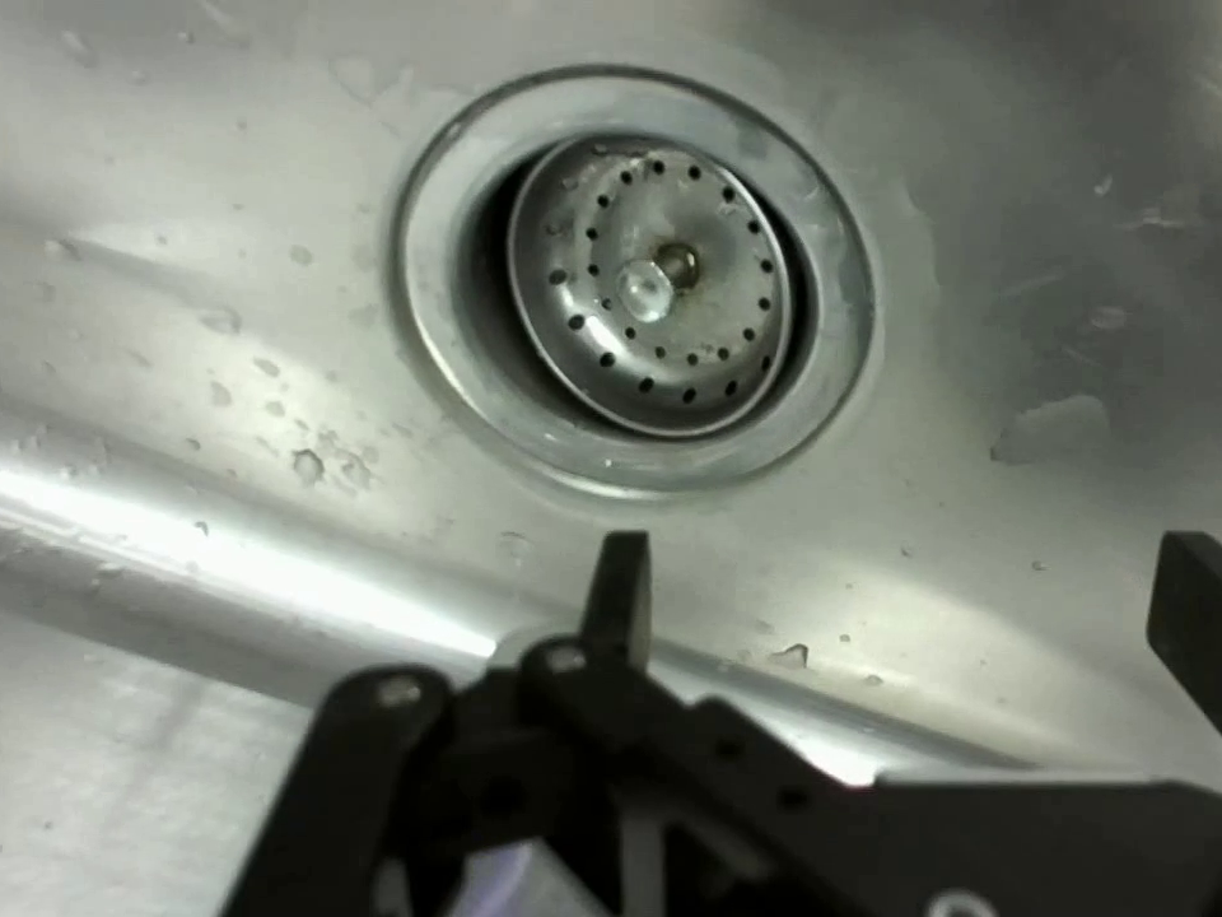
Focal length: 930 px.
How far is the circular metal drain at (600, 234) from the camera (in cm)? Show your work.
Physical span ≈ 11.5 cm
Edges: (502, 86), (760, 477)
Span in pixels = √((760 − 502)² + (477 − 86)²) = 468 px
Distance from the camera = focal length × physical span ÷ span in pixels = 930 × 11.5 ÷ 468 = 22.9 cm
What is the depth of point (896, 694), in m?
0.304
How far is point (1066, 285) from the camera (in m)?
0.206
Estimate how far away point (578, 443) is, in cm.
25.2
